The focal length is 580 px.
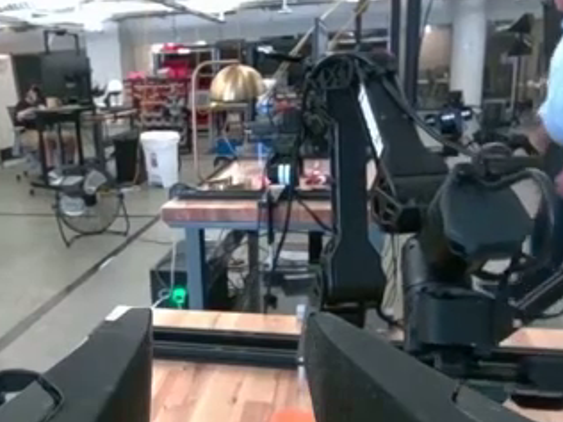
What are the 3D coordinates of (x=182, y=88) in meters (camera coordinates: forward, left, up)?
(5.414, 0.939, 1.154)

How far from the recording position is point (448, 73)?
5182 millimetres

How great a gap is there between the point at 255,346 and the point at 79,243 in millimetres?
3754

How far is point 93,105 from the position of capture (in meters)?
5.06

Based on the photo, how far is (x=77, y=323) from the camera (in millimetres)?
2892

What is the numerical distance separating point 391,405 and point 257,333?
2.726 ft

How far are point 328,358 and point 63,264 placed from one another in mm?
4055

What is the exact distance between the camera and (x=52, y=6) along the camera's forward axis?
5241mm

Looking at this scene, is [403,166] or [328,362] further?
[403,166]

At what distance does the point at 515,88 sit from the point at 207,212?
12.659ft

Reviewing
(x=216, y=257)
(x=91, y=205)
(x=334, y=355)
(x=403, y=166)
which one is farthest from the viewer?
(x=91, y=205)

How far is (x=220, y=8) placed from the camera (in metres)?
5.38

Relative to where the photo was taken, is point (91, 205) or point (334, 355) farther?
point (91, 205)

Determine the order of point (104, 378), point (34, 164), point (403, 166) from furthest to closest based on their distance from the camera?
point (34, 164) → point (403, 166) → point (104, 378)

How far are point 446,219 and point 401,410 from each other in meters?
0.39

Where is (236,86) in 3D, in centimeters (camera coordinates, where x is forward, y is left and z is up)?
(216.8, 17.5, 46.1)

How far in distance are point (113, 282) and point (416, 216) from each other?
3.23 metres

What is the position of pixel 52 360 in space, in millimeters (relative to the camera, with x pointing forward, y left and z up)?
(2485, 1044, -685)

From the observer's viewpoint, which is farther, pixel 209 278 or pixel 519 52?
pixel 519 52

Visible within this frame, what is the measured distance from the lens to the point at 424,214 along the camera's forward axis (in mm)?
503

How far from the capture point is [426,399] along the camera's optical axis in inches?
2.93

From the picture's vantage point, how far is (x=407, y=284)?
1.649 ft

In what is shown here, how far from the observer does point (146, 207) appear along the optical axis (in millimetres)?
5253
